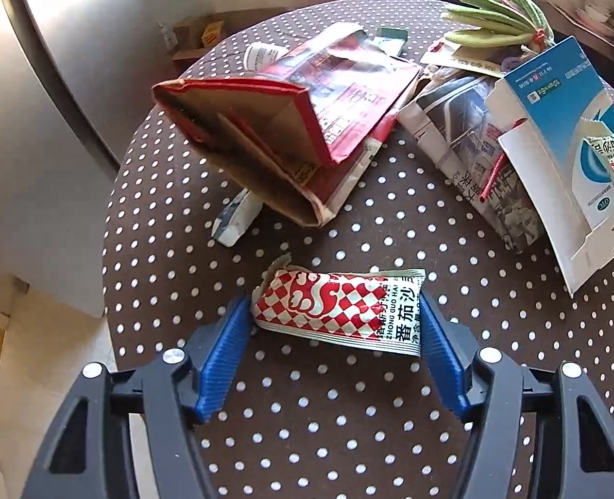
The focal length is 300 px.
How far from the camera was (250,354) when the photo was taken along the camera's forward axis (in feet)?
0.427

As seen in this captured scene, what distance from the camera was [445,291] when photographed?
0.133m

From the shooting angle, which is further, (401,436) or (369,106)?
(369,106)

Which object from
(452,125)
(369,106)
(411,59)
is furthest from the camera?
(411,59)

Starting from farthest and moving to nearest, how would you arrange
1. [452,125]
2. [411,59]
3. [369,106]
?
[411,59] > [369,106] > [452,125]

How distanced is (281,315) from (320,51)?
177mm

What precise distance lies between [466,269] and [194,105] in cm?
15.3

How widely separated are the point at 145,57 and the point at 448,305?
3.842 feet

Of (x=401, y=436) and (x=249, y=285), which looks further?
(x=249, y=285)

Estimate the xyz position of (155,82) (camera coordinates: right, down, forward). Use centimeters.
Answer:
(-59.2, -60.9, 89.6)

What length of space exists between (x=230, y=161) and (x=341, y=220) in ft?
0.210

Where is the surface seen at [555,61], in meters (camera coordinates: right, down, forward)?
(0.141, -0.105, 0.100)

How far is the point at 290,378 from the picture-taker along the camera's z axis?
0.124 m

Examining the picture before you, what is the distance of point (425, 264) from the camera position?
0.461 ft

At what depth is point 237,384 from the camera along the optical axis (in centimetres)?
12.5

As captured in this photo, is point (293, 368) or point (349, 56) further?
point (349, 56)

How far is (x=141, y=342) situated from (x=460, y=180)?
19.6 centimetres

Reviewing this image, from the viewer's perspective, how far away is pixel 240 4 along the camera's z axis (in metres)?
0.991

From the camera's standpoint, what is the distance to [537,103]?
0.112 metres

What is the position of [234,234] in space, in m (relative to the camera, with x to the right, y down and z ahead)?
(-0.037, -0.007, 0.150)

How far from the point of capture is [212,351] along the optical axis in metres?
0.084

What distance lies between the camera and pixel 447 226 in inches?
5.79

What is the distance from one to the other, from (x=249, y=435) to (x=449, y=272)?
123 millimetres
